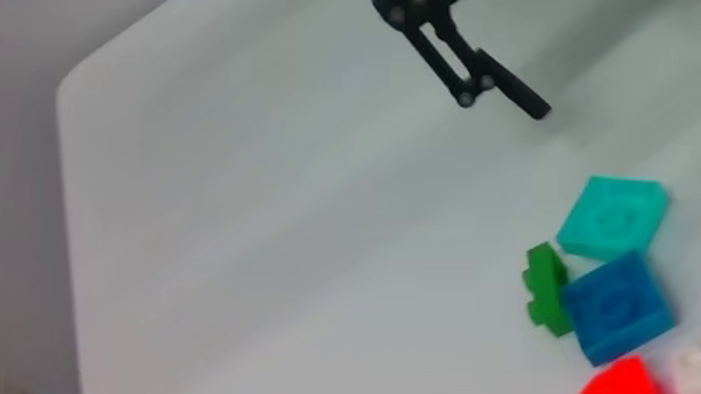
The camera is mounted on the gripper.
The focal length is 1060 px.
Range to the blocks? -> 15.6 inches
How much jaw opening does one of the blocks require? -> 1.4 inches
